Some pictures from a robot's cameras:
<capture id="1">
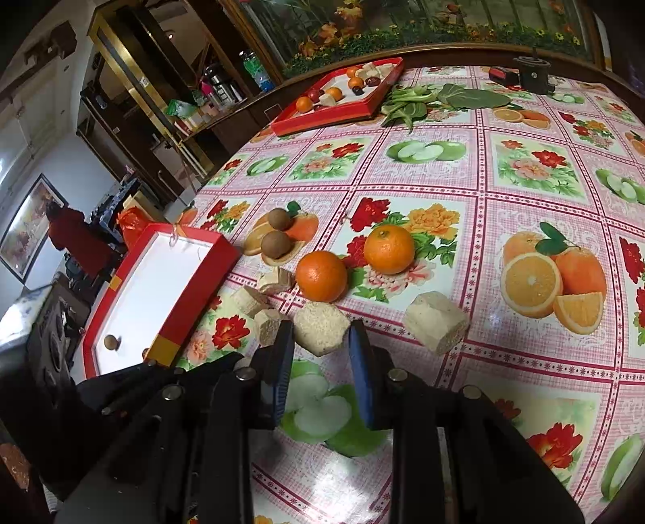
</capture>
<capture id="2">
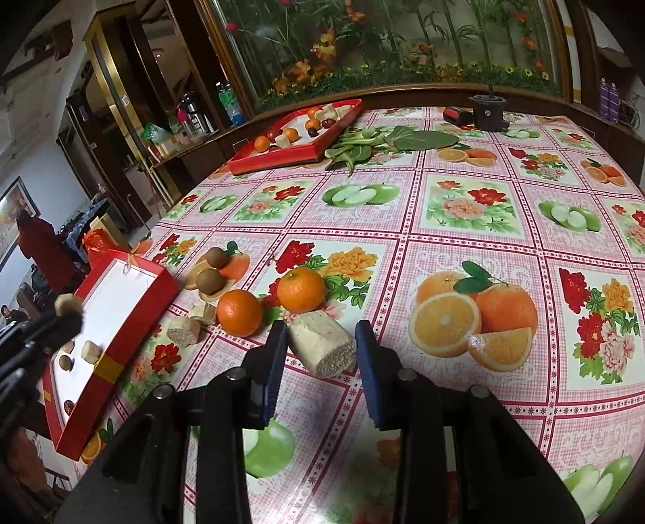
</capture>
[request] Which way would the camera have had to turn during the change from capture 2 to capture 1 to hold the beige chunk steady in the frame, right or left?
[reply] Right.
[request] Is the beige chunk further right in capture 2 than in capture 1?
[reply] No.
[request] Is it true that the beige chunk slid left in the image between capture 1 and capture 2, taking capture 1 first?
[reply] Yes.
